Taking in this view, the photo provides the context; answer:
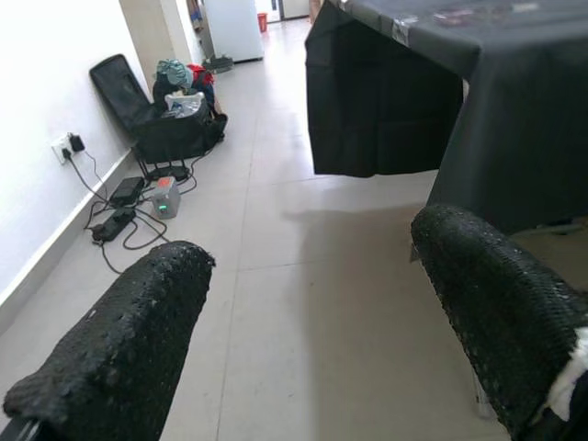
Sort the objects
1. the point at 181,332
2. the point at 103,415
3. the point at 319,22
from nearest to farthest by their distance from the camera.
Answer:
1. the point at 103,415
2. the point at 181,332
3. the point at 319,22

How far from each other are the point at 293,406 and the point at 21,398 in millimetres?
864

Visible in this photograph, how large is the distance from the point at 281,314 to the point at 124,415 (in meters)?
0.985

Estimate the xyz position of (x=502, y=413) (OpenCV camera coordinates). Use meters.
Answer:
(0.038, 0.036, 0.071)

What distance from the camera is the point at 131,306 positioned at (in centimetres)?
6.7

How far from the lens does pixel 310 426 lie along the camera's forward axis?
79.7 centimetres

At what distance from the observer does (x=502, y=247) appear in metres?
0.073

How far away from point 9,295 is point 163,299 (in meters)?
1.366

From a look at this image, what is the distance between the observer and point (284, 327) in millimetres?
987

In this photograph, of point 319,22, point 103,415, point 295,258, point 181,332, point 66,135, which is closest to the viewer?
point 103,415

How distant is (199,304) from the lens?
0.319 ft

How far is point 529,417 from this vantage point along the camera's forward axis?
63 mm

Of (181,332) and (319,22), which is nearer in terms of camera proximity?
(181,332)

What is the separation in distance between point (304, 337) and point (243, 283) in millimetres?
276

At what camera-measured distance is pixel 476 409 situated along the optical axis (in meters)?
0.783

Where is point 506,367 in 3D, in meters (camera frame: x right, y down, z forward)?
(0.037, 0.026, 0.068)

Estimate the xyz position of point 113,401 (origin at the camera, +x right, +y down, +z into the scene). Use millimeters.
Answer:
(-30, 28, 59)

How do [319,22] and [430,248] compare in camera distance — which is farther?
[319,22]

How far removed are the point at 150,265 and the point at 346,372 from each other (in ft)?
2.863

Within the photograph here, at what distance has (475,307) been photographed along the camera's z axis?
3.00 inches

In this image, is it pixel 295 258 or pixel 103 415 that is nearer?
pixel 103 415

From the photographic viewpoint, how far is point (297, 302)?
1050mm
